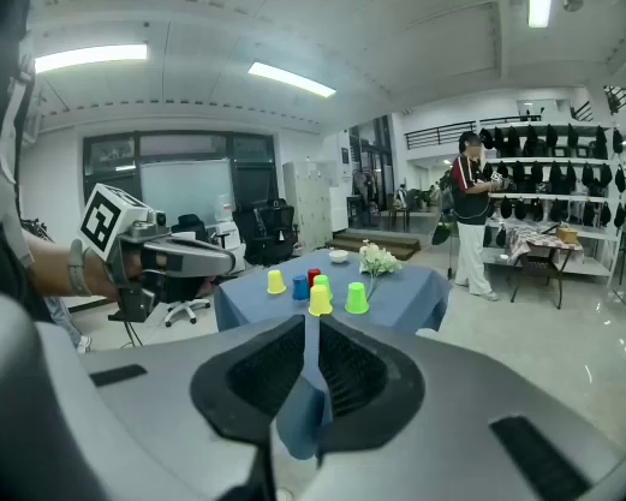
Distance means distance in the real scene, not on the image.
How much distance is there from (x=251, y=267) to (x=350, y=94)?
11.787ft

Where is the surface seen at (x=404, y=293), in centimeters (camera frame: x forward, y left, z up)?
(60.2, -32.1, -15.8)

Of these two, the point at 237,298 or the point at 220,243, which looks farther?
the point at 220,243

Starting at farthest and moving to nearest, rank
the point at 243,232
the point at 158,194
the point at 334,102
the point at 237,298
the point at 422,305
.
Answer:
the point at 334,102 → the point at 158,194 → the point at 243,232 → the point at 237,298 → the point at 422,305

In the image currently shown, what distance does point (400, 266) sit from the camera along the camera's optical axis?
0.762m

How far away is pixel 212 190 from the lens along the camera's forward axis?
9.881 ft

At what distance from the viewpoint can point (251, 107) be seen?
267.4 centimetres

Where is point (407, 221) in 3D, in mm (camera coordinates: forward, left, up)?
(3852, -2185, 630)

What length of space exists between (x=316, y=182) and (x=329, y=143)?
60.70 inches

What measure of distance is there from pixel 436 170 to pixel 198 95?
659.2 centimetres

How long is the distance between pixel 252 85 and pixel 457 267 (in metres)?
4.032

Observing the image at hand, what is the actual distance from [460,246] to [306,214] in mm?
2679

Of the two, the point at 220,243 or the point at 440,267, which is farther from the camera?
the point at 220,243

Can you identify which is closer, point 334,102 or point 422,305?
point 422,305

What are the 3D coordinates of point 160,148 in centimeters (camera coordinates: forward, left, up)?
(225.8, 263.8, 167.6)

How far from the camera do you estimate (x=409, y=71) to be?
1753 millimetres

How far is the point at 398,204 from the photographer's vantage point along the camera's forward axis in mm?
3554

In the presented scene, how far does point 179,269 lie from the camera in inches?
6.89

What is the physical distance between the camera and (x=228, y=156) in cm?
307.8

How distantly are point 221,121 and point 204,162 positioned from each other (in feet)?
2.667

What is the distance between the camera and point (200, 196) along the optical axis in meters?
2.899

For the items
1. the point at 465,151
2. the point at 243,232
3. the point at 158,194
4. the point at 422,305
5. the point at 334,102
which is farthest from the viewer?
the point at 334,102

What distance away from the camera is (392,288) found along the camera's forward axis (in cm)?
64.4
